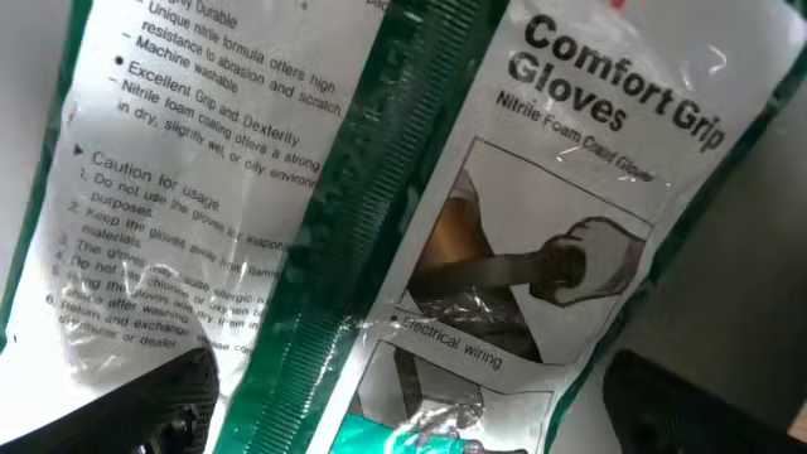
Relative to my fingertips, how far to the side is the glove packet located at x=506, y=216?
A) right by 1 inch B) left by 1 inch
A) right by 1 inch

What's the camera depth reading for the glove packet located at x=506, y=216?
A) 5 inches B) 3 inches C) 2 inches D) 4 inches
D) 4 inches

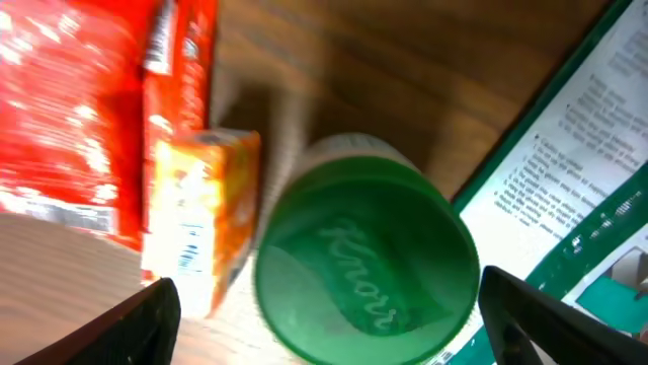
What's the camera depth reading for the cup located at x=366, y=266?
A) 4 inches B) 2 inches C) 6 inches D) 1 inch
A) 4 inches

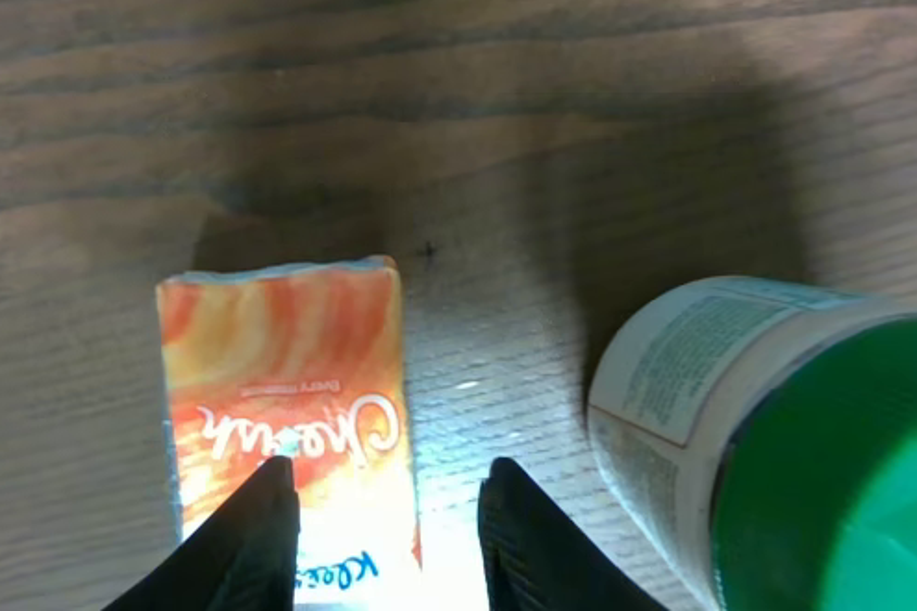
What's the camera depth reading for the adjacent green-lidded tub located at x=788, y=445?
A) 1 inch B) 3 inches C) 2 inches
B) 3 inches

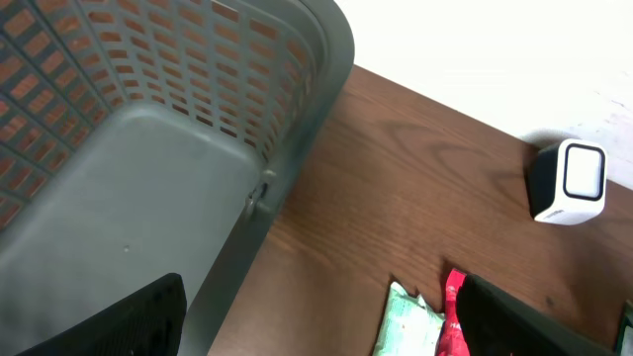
What's the camera depth reading for the basket located at x=331, y=59?
A) 9 inches B) 24 inches C) 17 inches D) 12 inches
A) 9 inches

